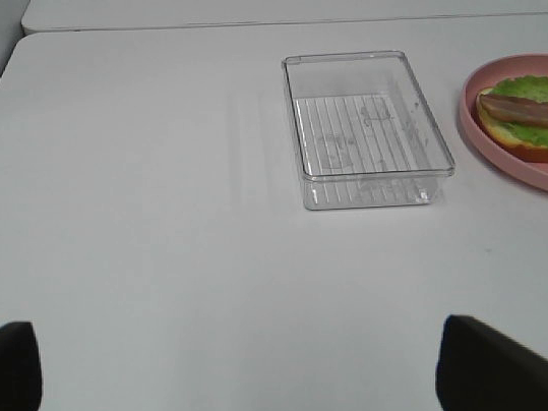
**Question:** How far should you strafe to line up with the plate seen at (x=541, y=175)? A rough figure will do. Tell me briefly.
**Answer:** About 28 centimetres right, I think.

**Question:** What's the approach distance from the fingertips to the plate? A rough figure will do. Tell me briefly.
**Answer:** 34 centimetres from the fingertips.

